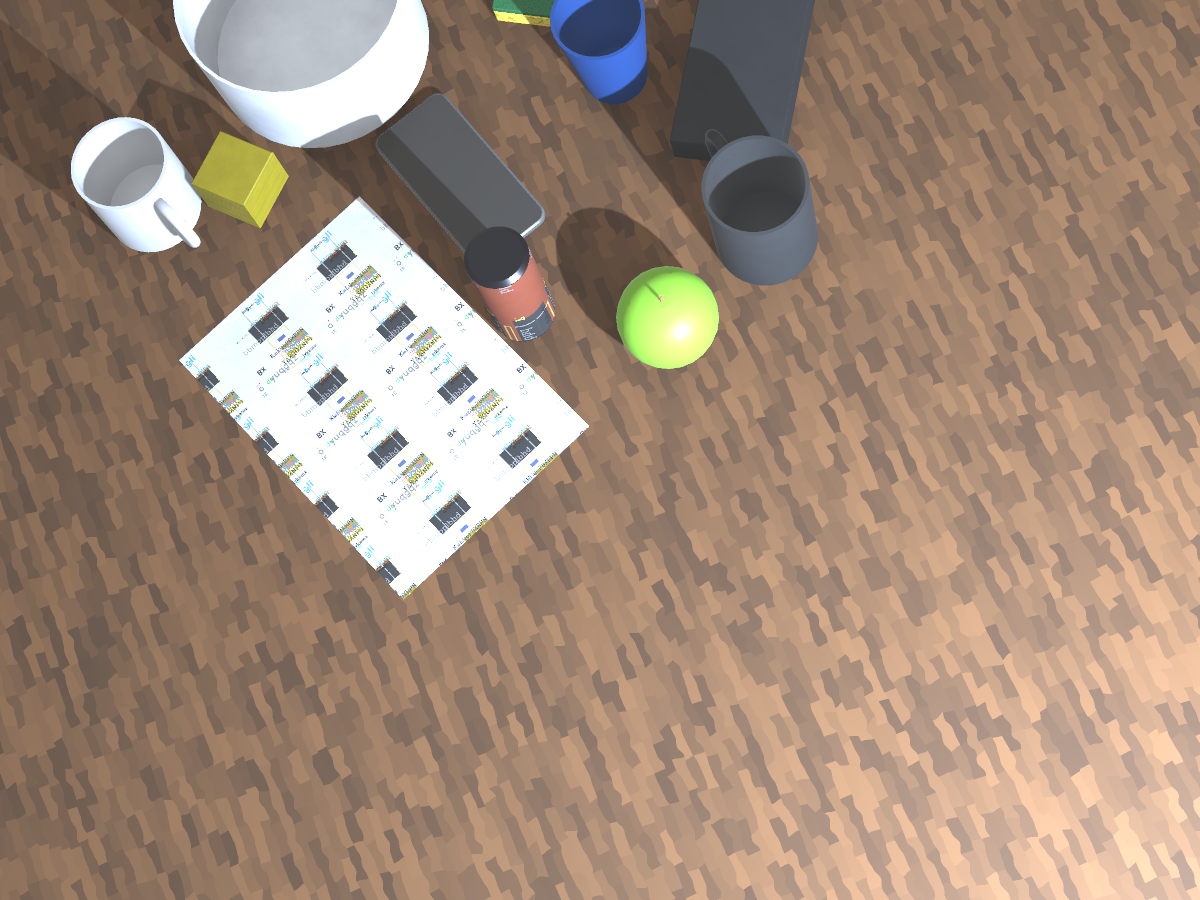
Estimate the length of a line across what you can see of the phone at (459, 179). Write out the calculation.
True size ≈ 7.6 cm
Opposite edges: (426, 208), (493, 151)
Size in pixels = √((493 − 426)² + (208 − 151)²) = 88 px
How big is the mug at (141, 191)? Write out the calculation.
True size ≈ 12.2 cm
Opposite edges: (91, 129), (181, 240)
Size in pixels = √((181 − 91)² + (240 − 129)²) = 143 px
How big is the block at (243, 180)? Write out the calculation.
True size ≈ 7.0 cm
Opposite edges: (204, 159), (276, 198)
Size in pixels = √((276 − 204)² + (198 − 159)²) = 82 px
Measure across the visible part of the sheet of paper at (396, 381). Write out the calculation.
True size ≈ 20.9 cm
Opposite edges: (292, 479), (473, 310)
Size in pixels = √((473 − 292)² + (479 − 310)²) = 248 px
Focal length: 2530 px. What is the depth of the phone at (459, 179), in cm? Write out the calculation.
Depth = focal length × true size ÷ size in pixels = 2530 × 7.6 ÷ 88 = 218.5 cm
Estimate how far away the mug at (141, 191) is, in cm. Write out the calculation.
Depth = focal length × true size ÷ size in pixels = 2530 × 12.2 ÷ 143 = 215.8 cm
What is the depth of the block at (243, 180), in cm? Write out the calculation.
Depth = focal length × true size ÷ size in pixels = 2530 × 7.0 ÷ 82 = 216.0 cm
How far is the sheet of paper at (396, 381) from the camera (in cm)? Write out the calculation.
Depth = focal length × true size ÷ size in pixels = 2530 × 20.9 ÷ 248 = 213.2 cm
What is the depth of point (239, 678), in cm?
207.4
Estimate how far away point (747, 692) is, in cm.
200.9
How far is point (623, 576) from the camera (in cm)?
205.2
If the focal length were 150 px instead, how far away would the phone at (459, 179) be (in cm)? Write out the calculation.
Depth = focal length × true size ÷ size in pixels = 150 × 7.6 ÷ 88 = 13.0 cm
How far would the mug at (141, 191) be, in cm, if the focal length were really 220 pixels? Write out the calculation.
Depth = focal length × true size ÷ size in pixels = 220 × 12.2 ÷ 143 = 18.8 cm
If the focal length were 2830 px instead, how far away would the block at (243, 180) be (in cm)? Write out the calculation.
Depth = focal length × true size ÷ size in pixels = 2830 × 7.0 ÷ 82 = 241.6 cm
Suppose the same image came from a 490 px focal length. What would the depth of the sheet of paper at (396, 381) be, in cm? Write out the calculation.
Depth = focal length × true size ÷ size in pixels = 490 × 20.9 ÷ 248 = 41.3 cm
